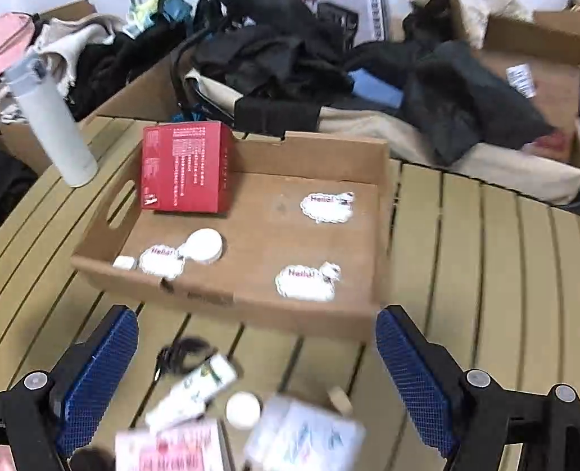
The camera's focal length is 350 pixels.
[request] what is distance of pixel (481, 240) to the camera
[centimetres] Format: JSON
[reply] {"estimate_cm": 37.4}
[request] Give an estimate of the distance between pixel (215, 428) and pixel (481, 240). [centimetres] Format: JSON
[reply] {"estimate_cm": 35.2}
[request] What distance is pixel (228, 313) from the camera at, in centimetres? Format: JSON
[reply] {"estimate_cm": 31.4}
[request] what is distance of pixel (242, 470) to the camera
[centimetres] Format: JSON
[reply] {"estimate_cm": 25.4}
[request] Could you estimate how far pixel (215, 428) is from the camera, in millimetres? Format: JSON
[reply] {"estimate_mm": 261}
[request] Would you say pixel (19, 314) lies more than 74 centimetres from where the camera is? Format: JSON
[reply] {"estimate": false}
